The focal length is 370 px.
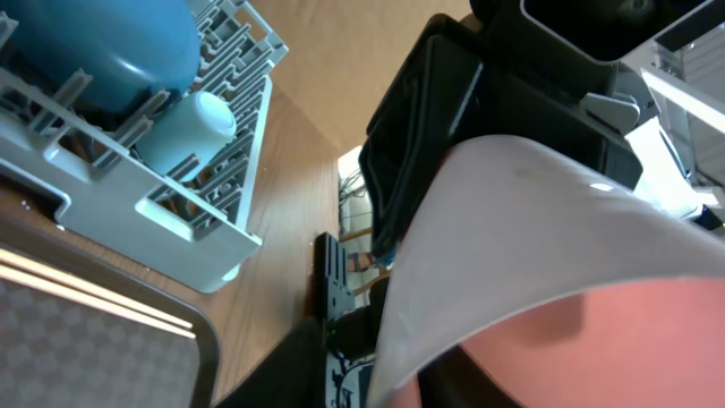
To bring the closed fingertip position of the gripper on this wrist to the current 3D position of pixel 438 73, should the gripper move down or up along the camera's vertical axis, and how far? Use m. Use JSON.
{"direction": "up", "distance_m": 0.080}

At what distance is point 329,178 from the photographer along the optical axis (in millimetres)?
822

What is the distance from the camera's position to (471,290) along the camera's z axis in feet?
0.245

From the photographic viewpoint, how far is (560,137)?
5.42 inches

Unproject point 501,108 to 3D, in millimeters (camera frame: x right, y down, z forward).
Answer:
(51, -36, 137)

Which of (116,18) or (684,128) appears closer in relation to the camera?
(116,18)

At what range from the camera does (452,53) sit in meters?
0.134

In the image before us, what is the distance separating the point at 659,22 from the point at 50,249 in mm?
397

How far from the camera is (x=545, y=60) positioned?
0.457 ft

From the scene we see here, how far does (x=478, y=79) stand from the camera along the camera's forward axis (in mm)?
133

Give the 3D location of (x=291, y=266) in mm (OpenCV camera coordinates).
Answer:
(-111, 93, 552)

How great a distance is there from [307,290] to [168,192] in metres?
0.293

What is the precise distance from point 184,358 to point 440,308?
0.347 m

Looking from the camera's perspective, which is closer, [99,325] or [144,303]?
[99,325]

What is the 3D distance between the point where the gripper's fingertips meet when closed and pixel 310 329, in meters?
0.016

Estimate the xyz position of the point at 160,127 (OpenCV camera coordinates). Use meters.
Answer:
(-0.205, -0.077, 0.364)

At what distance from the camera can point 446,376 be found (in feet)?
0.213

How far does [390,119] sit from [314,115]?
76.2 centimetres

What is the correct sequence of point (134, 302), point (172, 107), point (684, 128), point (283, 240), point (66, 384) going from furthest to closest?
1. point (684, 128)
2. point (283, 240)
3. point (172, 107)
4. point (134, 302)
5. point (66, 384)

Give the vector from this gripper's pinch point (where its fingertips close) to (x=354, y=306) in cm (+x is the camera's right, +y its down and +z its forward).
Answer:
(-1.8, 13.0, 49.6)

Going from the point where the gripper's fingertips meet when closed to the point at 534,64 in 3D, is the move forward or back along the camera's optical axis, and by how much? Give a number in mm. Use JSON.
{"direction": "forward", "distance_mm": 46}

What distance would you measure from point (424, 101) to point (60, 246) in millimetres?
324

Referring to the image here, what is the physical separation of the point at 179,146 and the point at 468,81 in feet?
1.049

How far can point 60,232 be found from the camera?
12.06 inches

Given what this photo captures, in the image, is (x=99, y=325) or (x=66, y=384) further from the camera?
(x=99, y=325)

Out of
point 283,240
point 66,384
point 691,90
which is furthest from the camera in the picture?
point 691,90

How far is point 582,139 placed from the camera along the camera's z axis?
137 mm
